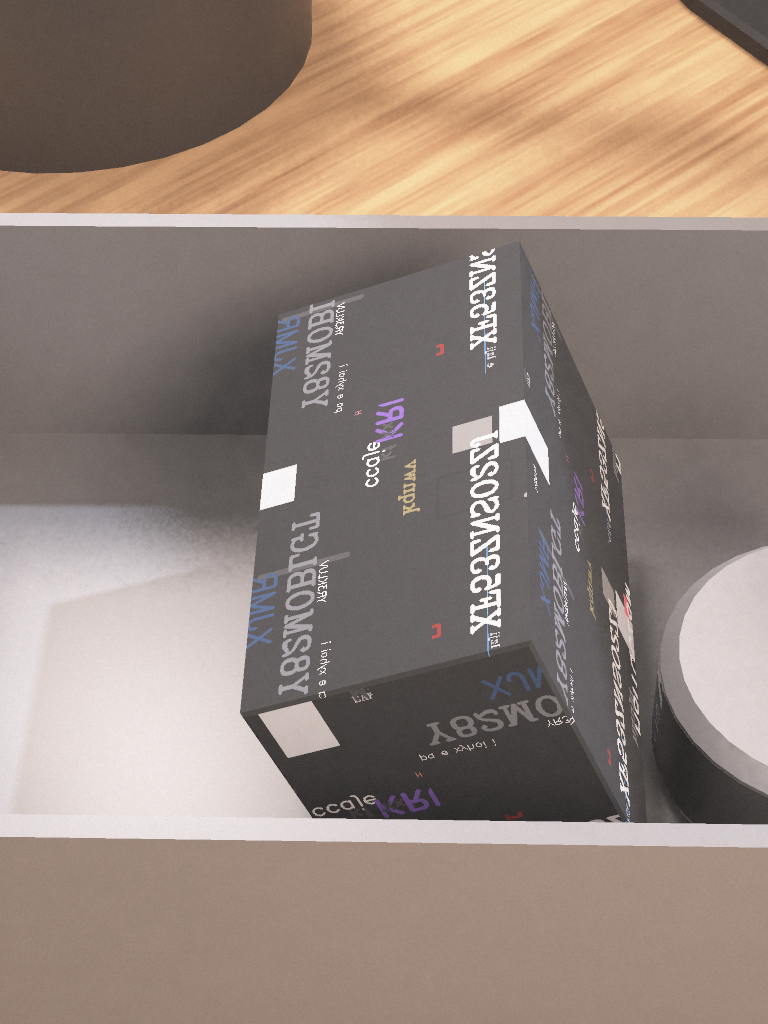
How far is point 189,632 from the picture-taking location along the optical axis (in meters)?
0.551

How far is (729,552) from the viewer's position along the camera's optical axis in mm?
569

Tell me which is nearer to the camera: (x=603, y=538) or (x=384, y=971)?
(x=384, y=971)

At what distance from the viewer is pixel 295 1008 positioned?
0.455 metres

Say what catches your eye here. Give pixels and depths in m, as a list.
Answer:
- box (442, 561): 0.446 m

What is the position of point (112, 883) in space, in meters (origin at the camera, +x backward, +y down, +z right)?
(-0.426, 0.073, -0.054)

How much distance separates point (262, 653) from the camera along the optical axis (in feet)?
1.469

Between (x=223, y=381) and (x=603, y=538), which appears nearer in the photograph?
(x=603, y=538)

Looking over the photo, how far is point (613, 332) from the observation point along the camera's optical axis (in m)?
0.575

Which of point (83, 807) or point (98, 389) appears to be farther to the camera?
point (98, 389)

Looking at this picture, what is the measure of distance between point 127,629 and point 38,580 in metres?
0.030

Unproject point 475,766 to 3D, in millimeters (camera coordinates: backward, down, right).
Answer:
(-447, 53, 19)

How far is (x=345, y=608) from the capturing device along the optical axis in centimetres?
44.7

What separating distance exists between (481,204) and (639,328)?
12.7 cm

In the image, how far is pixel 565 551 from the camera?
471 mm

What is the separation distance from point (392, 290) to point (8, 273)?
11.2 cm

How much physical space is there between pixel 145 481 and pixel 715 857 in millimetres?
231

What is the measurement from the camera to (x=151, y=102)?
689mm
